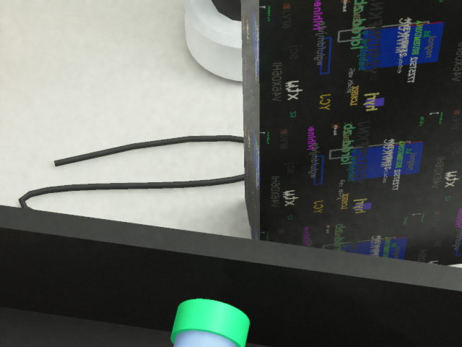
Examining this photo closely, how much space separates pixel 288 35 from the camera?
0.462 meters

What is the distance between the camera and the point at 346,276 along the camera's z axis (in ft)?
1.713

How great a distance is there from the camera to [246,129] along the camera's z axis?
0.574 metres

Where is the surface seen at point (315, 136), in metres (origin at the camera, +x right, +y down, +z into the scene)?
(0.036, -0.016, 0.513)

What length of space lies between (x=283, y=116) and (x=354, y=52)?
4.4 centimetres

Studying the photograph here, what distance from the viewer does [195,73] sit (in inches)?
27.23

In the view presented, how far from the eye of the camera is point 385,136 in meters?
0.520

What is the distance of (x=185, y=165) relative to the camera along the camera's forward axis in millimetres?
653

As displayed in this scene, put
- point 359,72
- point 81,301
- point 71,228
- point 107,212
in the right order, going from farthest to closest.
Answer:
point 107,212
point 81,301
point 71,228
point 359,72

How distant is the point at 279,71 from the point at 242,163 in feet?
0.586

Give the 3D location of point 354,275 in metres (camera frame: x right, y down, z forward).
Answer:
(0.053, 0.044, 0.521)

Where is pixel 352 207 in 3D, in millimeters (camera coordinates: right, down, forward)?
(56, 16, 559)

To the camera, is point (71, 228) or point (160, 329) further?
point (160, 329)

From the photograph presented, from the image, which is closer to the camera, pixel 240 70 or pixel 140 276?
pixel 140 276

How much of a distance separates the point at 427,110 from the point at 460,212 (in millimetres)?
82

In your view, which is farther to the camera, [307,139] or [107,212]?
[107,212]

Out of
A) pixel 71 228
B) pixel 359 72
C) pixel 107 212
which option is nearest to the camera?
pixel 359 72

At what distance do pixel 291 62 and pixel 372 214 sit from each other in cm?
11.8

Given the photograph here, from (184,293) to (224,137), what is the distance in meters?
0.127

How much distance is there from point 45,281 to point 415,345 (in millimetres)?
174

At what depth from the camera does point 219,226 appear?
0.628 m

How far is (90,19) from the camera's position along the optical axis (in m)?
0.719

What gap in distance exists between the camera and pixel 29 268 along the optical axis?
56.4 centimetres
